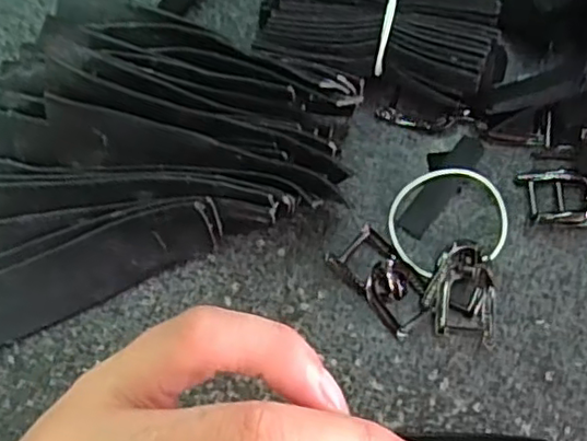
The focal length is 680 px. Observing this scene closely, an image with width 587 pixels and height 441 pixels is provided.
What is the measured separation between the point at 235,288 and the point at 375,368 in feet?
0.213

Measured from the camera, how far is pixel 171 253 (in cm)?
27.5

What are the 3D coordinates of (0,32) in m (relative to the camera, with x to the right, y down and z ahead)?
(-0.127, -0.081, 0.305)

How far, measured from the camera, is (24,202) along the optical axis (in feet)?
0.887

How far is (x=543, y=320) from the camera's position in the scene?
269 millimetres

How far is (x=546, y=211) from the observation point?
27.4 centimetres

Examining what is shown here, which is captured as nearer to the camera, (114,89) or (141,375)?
(141,375)

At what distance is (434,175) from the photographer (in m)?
0.279

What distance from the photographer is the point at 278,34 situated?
26.8 centimetres

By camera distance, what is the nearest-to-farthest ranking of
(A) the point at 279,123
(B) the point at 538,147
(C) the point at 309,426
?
(C) the point at 309,426, (A) the point at 279,123, (B) the point at 538,147

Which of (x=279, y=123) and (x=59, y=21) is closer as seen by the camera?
(x=279, y=123)

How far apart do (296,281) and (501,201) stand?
8.9 centimetres

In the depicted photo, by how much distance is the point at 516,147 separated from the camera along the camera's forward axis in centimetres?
28.5

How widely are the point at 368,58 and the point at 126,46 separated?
0.318 ft

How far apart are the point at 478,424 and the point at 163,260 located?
5.52 inches

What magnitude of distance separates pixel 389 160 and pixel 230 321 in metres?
0.159

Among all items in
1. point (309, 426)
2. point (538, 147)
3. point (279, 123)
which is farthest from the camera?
point (538, 147)

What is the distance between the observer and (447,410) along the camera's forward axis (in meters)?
0.264

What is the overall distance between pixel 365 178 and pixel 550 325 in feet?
0.311

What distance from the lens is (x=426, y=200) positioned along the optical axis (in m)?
0.281

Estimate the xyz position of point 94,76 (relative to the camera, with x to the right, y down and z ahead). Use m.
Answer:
(-0.076, -0.055, 0.268)

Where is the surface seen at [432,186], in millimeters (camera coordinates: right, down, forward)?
(57, -14, 281)
